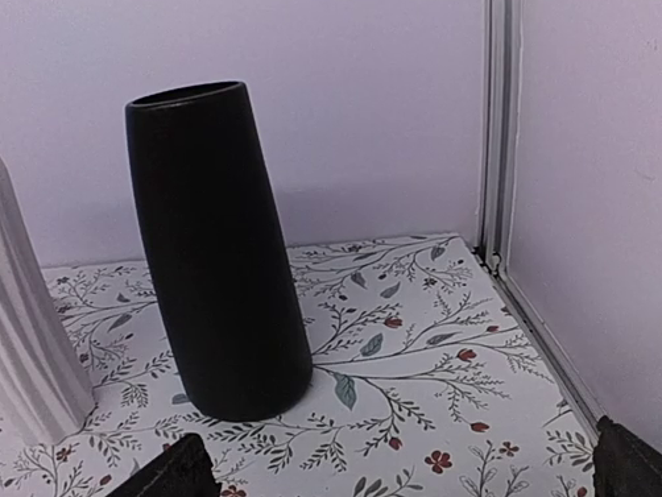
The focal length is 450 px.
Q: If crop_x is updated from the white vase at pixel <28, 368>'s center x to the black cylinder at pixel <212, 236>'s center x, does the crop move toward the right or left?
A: right
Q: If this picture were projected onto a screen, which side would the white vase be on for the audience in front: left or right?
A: left
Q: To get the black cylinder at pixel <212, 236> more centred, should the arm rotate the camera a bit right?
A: no
